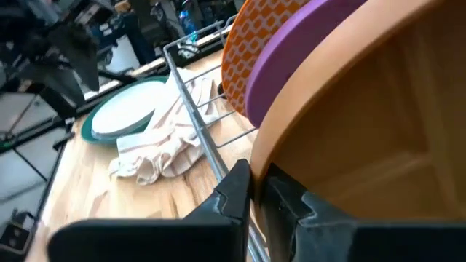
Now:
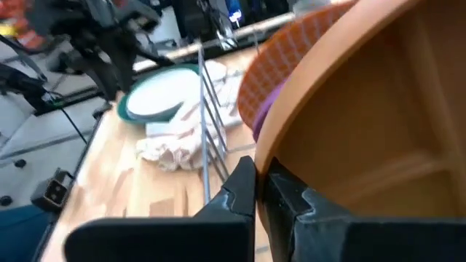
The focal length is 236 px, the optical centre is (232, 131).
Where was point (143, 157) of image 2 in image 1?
[119, 175]
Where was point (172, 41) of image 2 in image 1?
[131, 69]
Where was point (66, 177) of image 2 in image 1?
[27, 218]
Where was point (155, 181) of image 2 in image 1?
[136, 198]
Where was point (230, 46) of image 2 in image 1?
[192, 54]
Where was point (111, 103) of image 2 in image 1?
[73, 131]
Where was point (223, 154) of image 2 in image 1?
[208, 152]
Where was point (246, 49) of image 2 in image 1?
[210, 55]
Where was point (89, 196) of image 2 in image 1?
hidden
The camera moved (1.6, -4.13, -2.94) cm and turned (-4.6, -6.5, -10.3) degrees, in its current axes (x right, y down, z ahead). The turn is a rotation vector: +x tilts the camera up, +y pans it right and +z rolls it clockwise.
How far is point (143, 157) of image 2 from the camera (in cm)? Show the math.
In image 1: (119, 175)
Lens distortion: small
With the camera's turn undone = (119, 175) rotated by (4.6, 6.5, 10.3) degrees = (147, 137)
Disparity in y = 137 - 157 = -20 px
Pixels from centre = 137 - 131 = 6 px
Depth = (focal length * move down - pixels from centre * move ahead) / disparity = (236 * (-4.13) - 6 * (-2.94)) / (-20) = (-974.68 - (-17.64)) / (-20) = -957.04 / (-20) = 47.9 cm
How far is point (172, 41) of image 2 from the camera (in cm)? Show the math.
In image 1: (131, 69)
Lens distortion: small
With the camera's turn undone = (131, 69) rotated by (4.6, 6.5, 10.3) degrees = (173, 36)
Disparity in y = 36 - 41 = -5 px, too small to triangulate
Depth: about 292.8 cm
